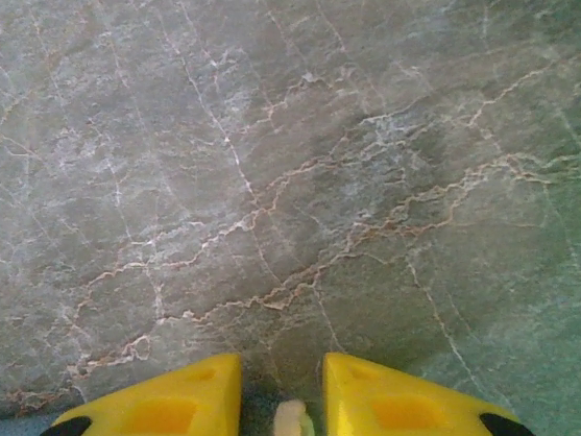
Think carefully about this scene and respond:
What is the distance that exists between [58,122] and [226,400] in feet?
0.25

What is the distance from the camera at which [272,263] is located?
3.65 inches

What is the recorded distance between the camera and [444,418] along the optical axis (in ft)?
0.21

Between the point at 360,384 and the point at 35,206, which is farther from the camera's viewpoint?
the point at 35,206

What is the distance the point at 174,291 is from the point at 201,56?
0.06 meters

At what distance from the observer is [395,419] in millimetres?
74

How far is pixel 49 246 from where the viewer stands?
0.339 ft

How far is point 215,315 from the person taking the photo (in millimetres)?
97

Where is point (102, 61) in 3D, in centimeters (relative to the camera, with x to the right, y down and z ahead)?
(-4.4, -3.7, 9.4)

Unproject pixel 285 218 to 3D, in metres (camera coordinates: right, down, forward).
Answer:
(-0.001, 0.000, 0.091)

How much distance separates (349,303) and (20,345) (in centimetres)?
9.1

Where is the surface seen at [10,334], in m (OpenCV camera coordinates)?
(-0.077, 0.032, 0.109)

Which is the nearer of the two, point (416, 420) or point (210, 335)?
point (416, 420)

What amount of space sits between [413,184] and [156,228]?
0.195 feet

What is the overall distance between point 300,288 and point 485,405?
0.04 meters

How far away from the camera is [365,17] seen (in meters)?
0.08

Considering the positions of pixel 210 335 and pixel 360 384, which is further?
pixel 210 335

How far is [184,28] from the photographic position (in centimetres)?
8.9

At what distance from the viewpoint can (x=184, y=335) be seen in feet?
0.33

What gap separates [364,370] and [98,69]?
9.0cm

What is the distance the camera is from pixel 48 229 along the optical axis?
0.10 m
